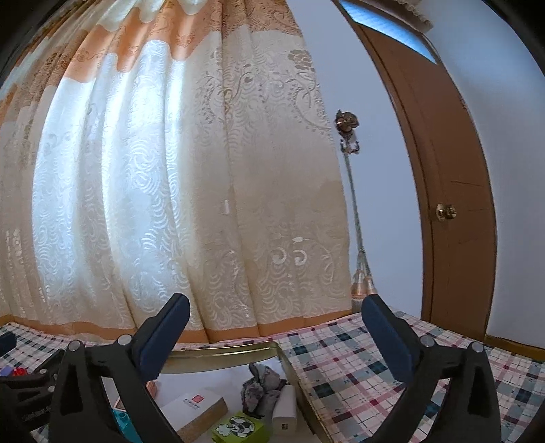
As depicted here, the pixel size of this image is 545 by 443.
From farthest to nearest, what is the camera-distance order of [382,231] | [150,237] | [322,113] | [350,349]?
[382,231] > [322,113] > [150,237] > [350,349]

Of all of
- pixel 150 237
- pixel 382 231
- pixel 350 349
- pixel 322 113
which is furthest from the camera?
pixel 382 231

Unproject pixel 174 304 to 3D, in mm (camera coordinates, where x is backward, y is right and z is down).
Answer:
(-88, -48, 33)

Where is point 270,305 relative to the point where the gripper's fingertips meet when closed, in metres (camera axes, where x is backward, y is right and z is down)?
(-0.243, -0.010, 0.093)

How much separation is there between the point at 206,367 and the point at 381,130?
707mm

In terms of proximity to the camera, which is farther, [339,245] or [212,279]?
[339,245]

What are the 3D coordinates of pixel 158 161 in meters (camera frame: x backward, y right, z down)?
(-0.315, -0.206, -0.131)

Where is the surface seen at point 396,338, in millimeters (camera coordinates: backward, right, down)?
(-66, 48, 41)

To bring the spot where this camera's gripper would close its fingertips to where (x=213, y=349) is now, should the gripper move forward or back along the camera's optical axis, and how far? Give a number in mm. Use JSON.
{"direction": "forward", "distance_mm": 122}

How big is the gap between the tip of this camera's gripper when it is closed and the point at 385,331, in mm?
72

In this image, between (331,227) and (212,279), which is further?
(331,227)

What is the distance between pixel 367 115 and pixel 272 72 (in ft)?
1.061

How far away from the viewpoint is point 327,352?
291 millimetres

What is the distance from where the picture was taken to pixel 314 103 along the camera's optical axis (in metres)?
0.361

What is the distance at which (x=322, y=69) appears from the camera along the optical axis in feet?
1.560

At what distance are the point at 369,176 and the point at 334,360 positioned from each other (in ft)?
1.435

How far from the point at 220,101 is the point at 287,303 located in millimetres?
405

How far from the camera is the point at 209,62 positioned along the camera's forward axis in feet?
1.037

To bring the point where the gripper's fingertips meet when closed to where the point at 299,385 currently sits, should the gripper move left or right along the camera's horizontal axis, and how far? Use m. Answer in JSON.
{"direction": "right", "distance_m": 0.023}

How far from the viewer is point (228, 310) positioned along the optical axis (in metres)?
0.360

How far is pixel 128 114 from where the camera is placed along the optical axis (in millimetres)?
293

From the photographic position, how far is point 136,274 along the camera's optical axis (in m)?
0.319

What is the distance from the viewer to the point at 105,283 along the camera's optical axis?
0.299m

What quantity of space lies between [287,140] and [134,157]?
285mm

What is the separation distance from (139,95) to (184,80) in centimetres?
11.6

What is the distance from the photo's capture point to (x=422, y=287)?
544 millimetres

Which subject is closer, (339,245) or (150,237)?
(150,237)
